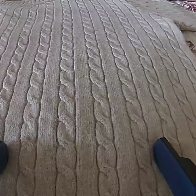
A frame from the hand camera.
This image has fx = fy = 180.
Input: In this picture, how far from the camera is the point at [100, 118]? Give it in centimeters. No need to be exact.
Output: 12
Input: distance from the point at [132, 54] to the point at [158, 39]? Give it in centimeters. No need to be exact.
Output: 5
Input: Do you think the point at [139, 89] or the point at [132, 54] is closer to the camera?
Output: point at [139, 89]
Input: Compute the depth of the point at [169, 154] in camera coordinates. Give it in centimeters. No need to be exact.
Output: 9
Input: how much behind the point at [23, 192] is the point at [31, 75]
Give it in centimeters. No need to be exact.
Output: 6
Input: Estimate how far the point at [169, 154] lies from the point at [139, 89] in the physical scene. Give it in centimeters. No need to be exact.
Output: 7
